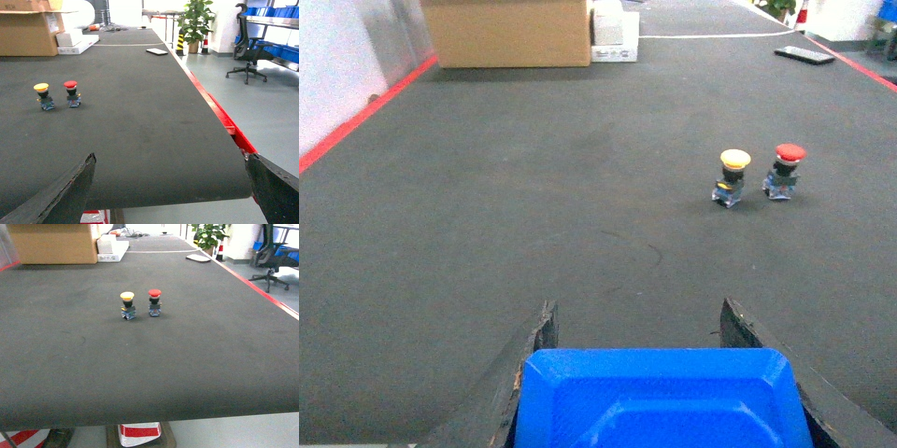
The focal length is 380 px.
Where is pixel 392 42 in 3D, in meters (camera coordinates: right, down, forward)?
(-0.607, -0.540, 1.070)

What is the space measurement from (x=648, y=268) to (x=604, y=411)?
16.52 inches

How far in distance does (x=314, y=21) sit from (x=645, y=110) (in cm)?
72.7

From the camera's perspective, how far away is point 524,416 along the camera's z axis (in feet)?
0.23

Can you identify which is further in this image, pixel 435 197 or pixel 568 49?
pixel 568 49

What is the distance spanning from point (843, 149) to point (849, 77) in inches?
18.19

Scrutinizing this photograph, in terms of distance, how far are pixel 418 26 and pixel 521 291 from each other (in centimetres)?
116.4

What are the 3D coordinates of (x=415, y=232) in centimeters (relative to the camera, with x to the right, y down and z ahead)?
(-27.8, 0.0, 54.8)

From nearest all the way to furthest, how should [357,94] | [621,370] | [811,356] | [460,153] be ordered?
[621,370] < [811,356] < [460,153] < [357,94]

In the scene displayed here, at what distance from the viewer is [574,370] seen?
2.56 inches

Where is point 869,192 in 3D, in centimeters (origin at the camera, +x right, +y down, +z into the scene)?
(41.4, -6.2, 59.2)

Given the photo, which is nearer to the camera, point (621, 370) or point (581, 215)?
point (621, 370)

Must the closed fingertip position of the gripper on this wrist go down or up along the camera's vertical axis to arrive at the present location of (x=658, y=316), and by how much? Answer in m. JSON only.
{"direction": "down", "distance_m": 0.072}

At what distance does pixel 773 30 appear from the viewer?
1.46 metres

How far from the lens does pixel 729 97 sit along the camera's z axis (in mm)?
926

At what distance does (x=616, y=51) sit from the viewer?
114.7 cm

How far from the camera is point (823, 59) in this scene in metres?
1.11

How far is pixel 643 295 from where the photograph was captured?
0.44 metres

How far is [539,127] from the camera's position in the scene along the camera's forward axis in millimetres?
814

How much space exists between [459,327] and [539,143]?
0.44m

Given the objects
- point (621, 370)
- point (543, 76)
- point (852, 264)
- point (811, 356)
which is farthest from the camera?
point (543, 76)

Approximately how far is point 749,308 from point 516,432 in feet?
1.33

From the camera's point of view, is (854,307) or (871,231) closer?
(854,307)

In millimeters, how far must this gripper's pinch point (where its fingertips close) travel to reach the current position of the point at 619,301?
345

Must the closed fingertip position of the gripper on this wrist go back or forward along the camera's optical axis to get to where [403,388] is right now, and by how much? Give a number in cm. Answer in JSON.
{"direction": "forward", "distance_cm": 26.8}

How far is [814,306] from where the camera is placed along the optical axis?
1.393 ft

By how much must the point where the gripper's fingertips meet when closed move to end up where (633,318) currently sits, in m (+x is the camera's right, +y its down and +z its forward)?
(0.021, 0.074, 0.321)
